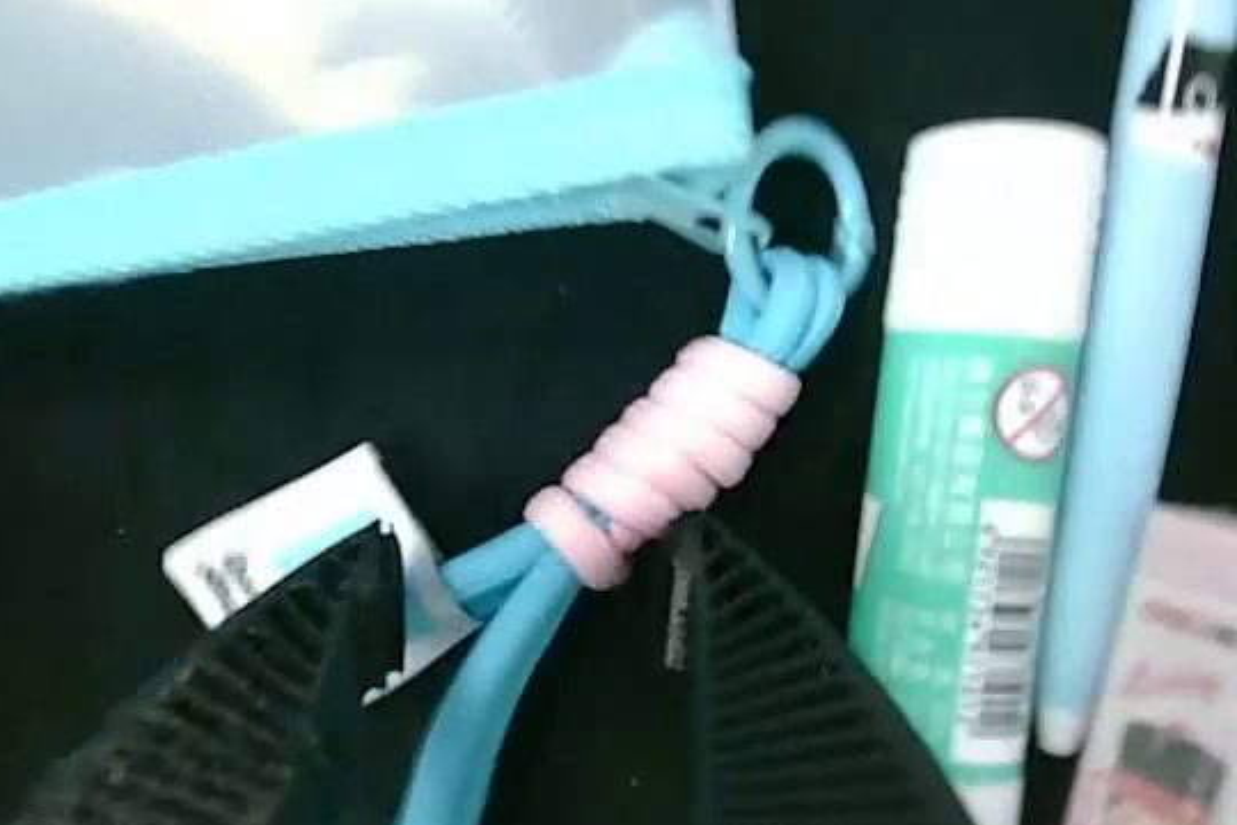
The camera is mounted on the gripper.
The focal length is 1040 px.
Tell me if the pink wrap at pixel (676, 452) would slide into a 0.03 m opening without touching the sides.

Yes.

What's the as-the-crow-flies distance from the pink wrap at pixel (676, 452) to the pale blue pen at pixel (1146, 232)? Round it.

About 6 cm.

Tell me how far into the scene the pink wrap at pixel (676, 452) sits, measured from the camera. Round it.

About 13 cm.

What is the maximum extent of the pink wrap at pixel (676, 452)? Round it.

About 3 cm.

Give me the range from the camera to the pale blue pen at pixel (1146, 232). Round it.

About 12 cm.

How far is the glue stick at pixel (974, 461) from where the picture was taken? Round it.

About 12 cm.

